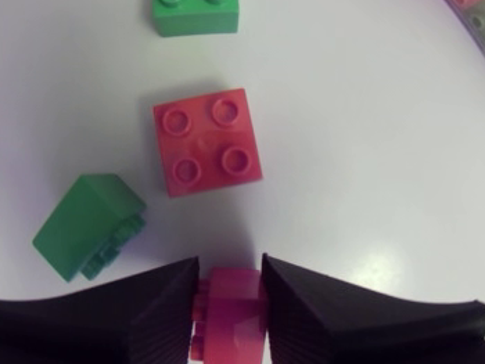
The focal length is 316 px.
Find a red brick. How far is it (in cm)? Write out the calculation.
Location: (207, 141)
Edges: (196, 95), (215, 188)
Span in the image = √((215 − 196)² + (188 − 95)²) = 95 px
Actual span ≈ 3.1 cm
Distance from the camera = focal length × actual span ÷ span in the image = 316 × 3.1 ÷ 95 = 10.3 cm
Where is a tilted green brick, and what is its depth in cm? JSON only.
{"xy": [89, 226], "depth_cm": 9.0}
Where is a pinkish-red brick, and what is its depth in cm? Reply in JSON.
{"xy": [229, 330], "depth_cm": 8.8}
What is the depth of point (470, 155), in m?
0.12
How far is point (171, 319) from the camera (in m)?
0.07
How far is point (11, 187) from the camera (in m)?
0.12
